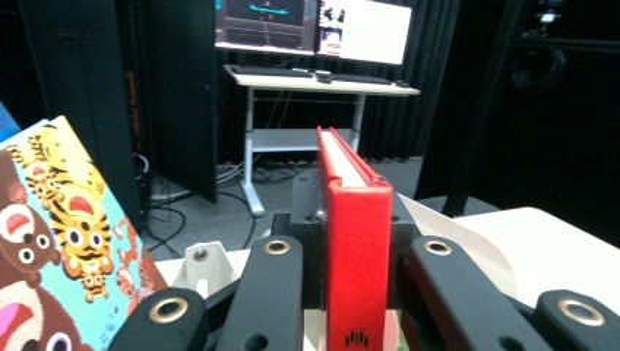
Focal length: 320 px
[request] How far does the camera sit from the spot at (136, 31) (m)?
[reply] Roughly 1.649 m
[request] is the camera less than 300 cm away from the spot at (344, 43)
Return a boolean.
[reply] True
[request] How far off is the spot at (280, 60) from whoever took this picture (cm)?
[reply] Roughly 209.6 cm
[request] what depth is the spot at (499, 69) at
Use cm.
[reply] Roughly 158.9 cm
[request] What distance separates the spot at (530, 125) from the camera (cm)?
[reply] Roughly 154.8 cm
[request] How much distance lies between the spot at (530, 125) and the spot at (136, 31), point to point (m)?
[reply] Roughly 2.060 m
